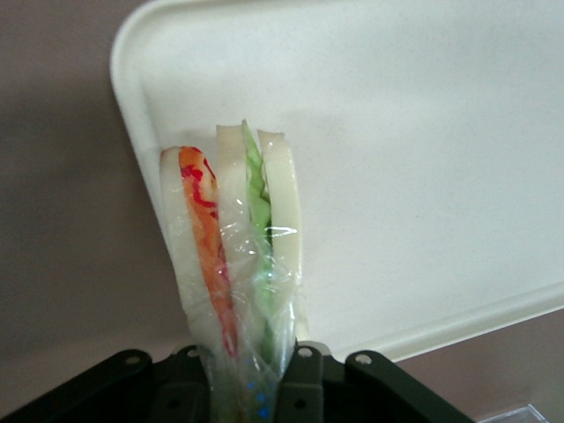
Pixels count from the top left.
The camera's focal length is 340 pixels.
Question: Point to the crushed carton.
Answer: not in view

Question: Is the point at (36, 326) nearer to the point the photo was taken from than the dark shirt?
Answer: no dark shirt in this image

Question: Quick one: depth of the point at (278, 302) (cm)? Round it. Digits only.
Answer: 11

